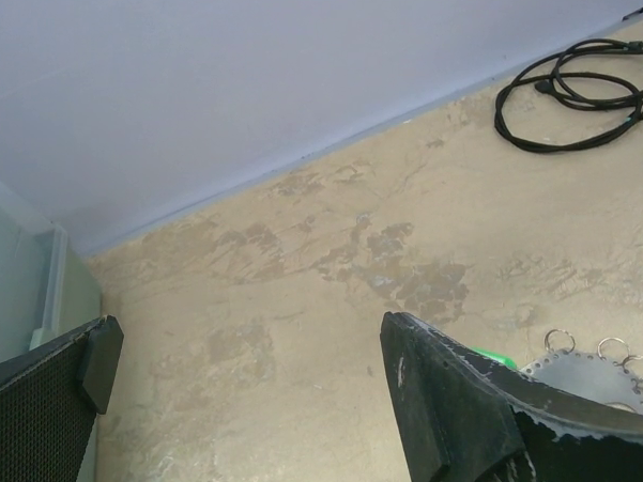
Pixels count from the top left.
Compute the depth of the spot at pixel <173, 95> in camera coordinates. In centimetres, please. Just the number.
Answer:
58.1
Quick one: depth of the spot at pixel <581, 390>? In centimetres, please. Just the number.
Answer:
41.7
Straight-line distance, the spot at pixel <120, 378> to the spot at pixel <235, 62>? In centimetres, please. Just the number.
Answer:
41.4
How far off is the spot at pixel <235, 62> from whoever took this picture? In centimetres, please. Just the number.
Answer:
58.4
